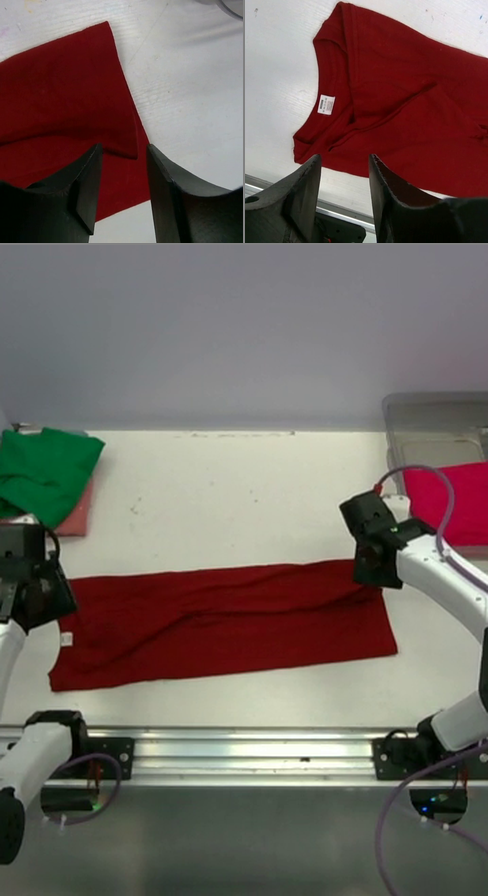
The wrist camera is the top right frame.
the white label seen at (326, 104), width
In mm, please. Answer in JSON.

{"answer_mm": 19}

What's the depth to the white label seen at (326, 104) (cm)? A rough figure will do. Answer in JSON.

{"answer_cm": 27}

